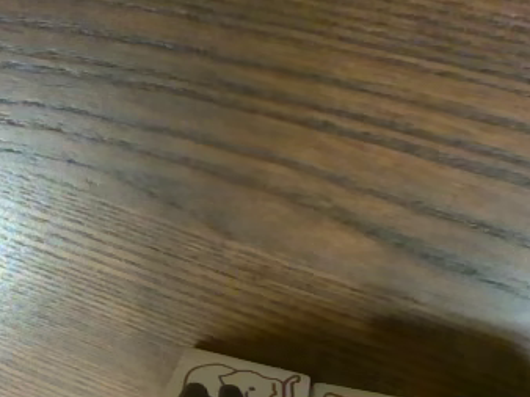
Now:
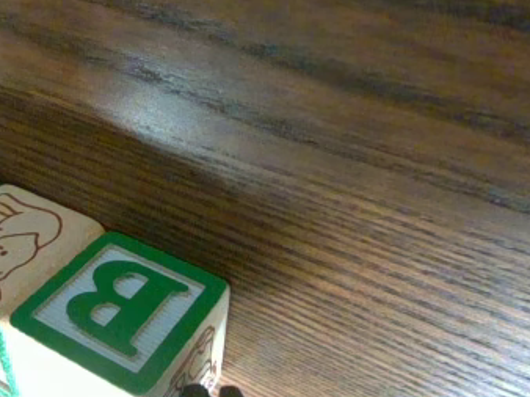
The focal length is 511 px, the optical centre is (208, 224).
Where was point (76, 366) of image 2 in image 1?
out of view
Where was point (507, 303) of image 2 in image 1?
out of view
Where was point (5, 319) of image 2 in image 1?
out of view
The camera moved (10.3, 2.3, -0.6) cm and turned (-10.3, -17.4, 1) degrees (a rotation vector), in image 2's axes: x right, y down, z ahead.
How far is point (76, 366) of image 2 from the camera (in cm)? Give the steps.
Same point in image 1: out of view, so can't triangulate
Depth by eye ≈ 8.1 cm
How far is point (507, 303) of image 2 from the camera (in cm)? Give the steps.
Same point in image 1: out of view, so can't triangulate
Depth by eye ≈ 7.1 cm
